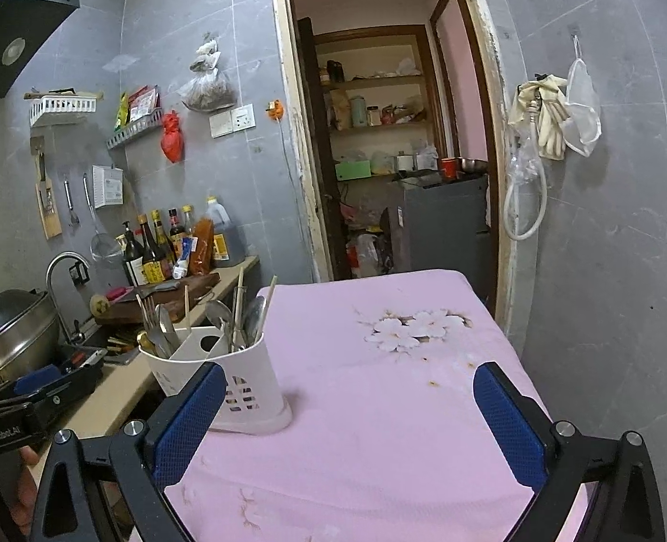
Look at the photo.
Query: Camera-to-spot at column 337, row 256 range? [meters]
Result: 1.80
Query: Which sits in front relative to the camera, the spot at column 427, row 117 or the spot at column 263, row 185?
Result: spot at column 263, row 185
Query: Tell me whether the spot at column 298, row 487 is closer to the camera than the spot at column 158, row 227. (Y/N)
Result: Y
Query: distance between the spot at column 342, row 101 and the spot at column 427, row 117? [meters]
Result: 0.66
Query: please estimate depth for the spot at column 342, row 101
[meters]
Result: 1.98
